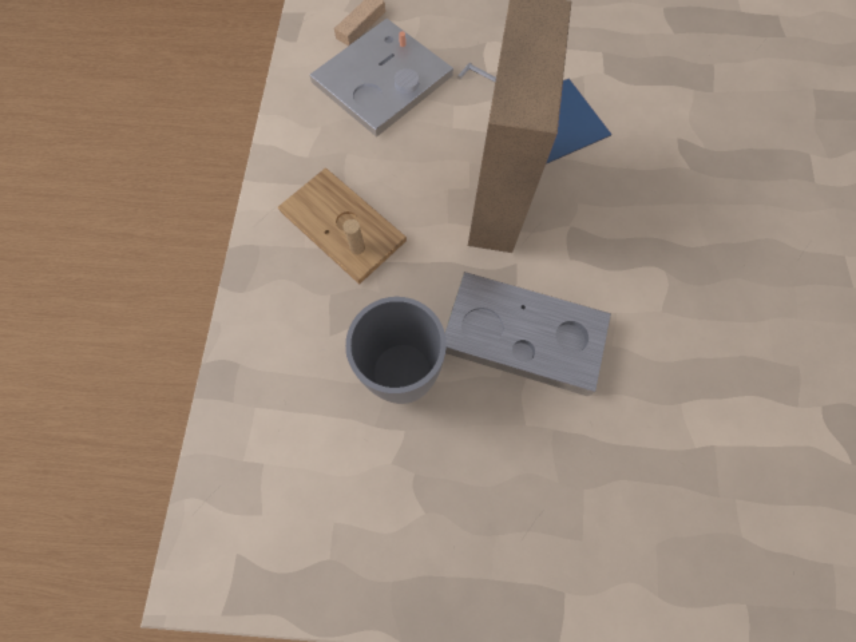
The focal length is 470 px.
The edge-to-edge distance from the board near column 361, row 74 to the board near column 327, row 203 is 0.066 m.
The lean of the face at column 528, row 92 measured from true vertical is 90 deg.
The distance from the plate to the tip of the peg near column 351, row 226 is 0.040 m.
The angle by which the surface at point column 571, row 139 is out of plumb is 90 deg.
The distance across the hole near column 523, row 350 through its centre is 0.020 m.
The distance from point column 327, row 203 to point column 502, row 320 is 0.207 m.
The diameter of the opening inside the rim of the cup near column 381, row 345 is 0.062 m.
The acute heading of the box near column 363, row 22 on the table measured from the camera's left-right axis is 54 deg.
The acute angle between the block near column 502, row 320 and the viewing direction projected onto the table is 73 deg.
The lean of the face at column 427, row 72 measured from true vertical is 90 deg.
